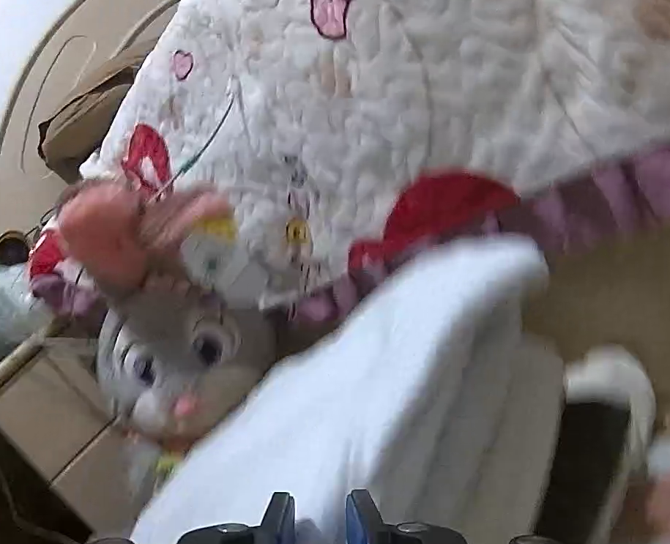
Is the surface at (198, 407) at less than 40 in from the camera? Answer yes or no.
Yes

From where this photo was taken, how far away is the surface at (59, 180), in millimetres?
1025 mm.

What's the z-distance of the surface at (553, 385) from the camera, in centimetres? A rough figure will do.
The surface at (553, 385) sits about 28 cm away.

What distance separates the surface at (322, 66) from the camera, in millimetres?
Looks like 431 mm.

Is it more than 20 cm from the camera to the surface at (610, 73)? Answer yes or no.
Yes

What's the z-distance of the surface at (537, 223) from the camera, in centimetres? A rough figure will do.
37 cm.

